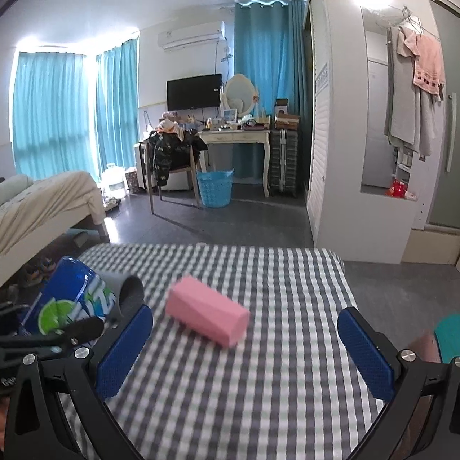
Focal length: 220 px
> What is the direct line distance between the pink cup at pixel 207,315 and the grey cup at pixel 131,292? Round it.
approx. 15 cm
> Estimate the actual length of the pink cup at pixel 207,315. Round it.
approx. 11 cm
> Which is the far one, the grey cup at pixel 131,292 or the pink cup at pixel 207,315?
the grey cup
